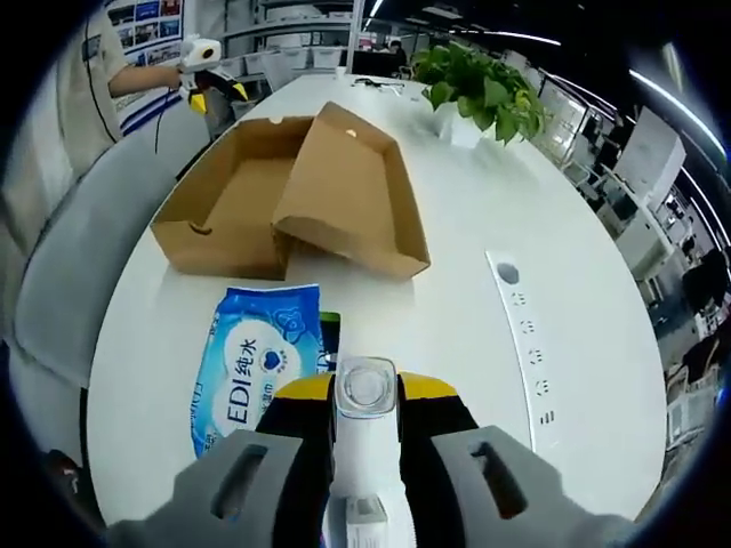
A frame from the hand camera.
Q: I'd like to know the distance between the shoe box seen at (229, 211) and the table seen at (501, 378). No need to be exact.
A: 43 centimeters
Q: Estimate the real-world distance between the soft pack seen at (254, 364) and the surface at (240, 95). No need to be exact.
A: 44 centimeters
Q: What depth does the camera see the shoe box seen at (229, 211) at? No need to be exact.
A: 32 centimeters
Q: How far is the surface at (199, 375) from me, looking through this camera? No need to be exact.
A: 16 centimeters
